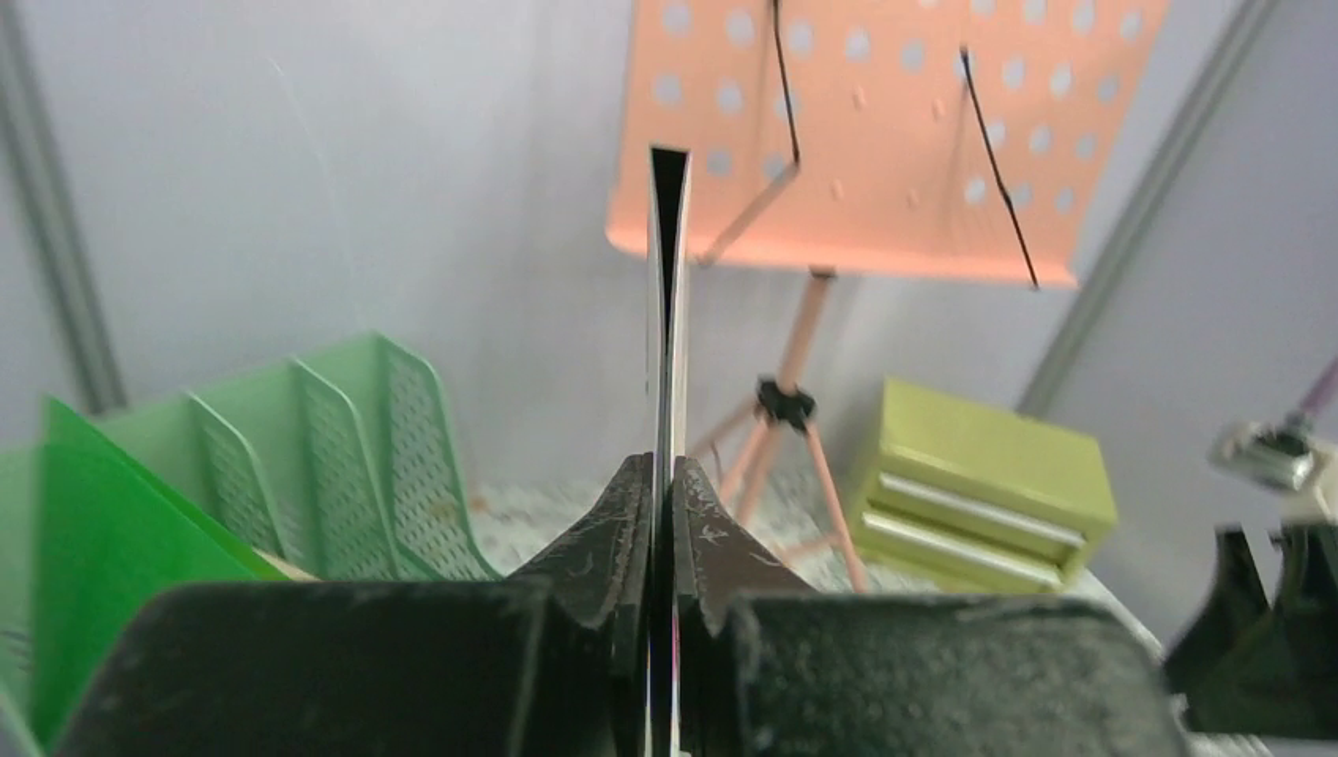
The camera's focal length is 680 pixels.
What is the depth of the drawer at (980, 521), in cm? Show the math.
Actual size ≈ 25.0 cm
Opposite edges: (875, 489), (1078, 551)
Apparent size = sqrt((1078 - 875)^2 + (551 - 489)^2) = 212 px
Depth = focal length * actual size / apparent size = 680 * 25.0 / 212 = 80.2 cm
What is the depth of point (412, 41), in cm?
57.0
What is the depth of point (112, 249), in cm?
59.1
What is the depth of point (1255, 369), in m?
0.790
